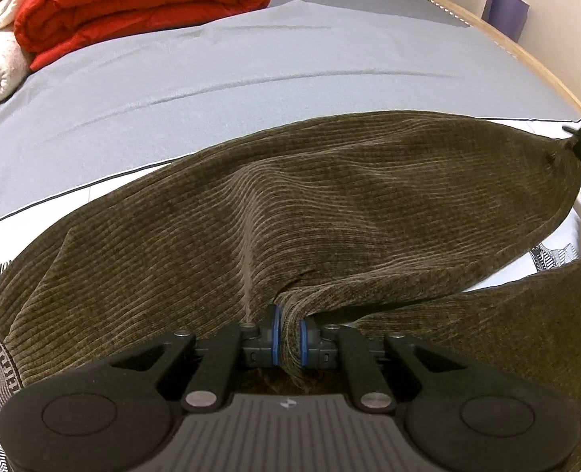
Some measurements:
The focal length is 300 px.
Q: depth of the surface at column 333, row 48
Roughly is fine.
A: Approximately 459 mm
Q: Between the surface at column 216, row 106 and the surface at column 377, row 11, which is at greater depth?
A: The surface at column 377, row 11
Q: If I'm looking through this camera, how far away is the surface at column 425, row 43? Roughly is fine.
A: Approximately 555 mm
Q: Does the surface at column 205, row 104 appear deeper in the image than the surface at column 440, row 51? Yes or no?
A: No
